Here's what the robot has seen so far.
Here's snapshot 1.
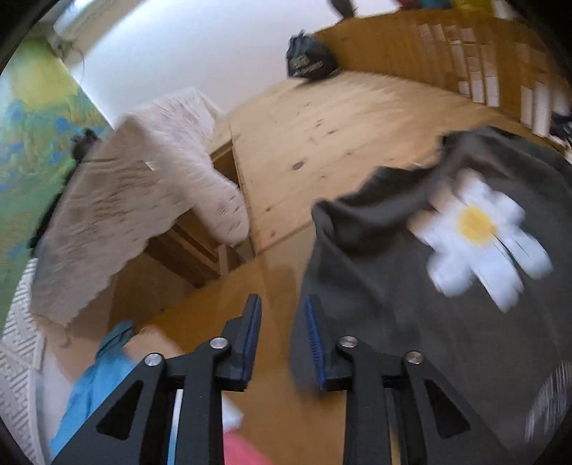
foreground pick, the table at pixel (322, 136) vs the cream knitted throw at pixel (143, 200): the cream knitted throw
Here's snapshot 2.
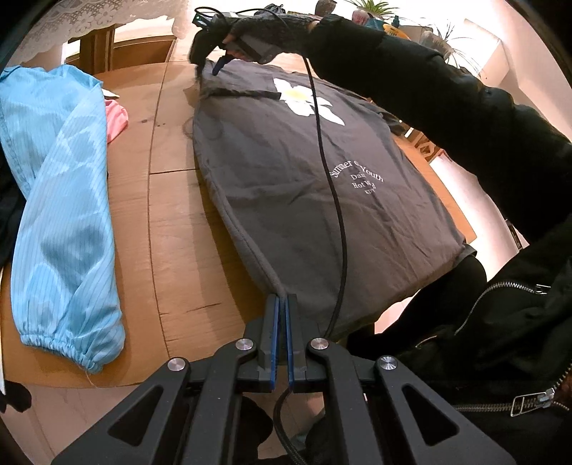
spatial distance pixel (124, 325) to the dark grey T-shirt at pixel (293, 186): 22.8 centimetres
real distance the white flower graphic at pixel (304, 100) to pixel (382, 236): 35.6 centimetres
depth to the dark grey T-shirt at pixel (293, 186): 25.3 centimetres
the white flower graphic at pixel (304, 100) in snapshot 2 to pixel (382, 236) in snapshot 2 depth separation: 15.3 centimetres
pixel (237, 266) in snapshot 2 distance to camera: 19.7 centimetres
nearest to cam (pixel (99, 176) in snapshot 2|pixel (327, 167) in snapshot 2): pixel (99, 176) in snapshot 2
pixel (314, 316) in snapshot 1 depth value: 9.7 centimetres
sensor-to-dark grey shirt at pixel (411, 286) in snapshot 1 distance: 20.3 centimetres
